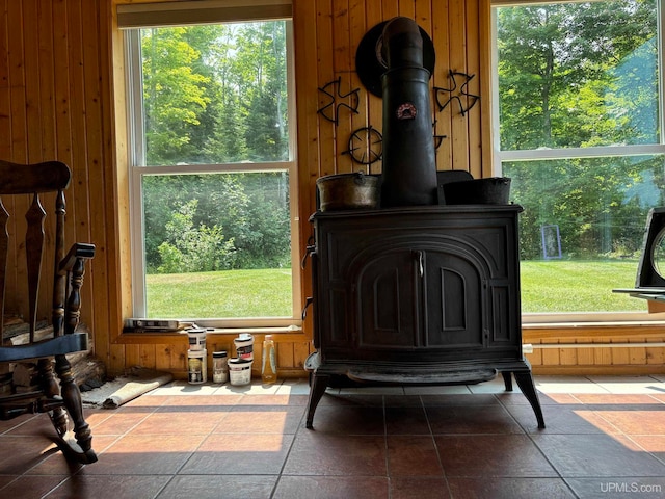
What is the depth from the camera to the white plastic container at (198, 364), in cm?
249.2
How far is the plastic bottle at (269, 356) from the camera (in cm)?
250.0
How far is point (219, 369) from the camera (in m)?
2.490
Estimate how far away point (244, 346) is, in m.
2.455
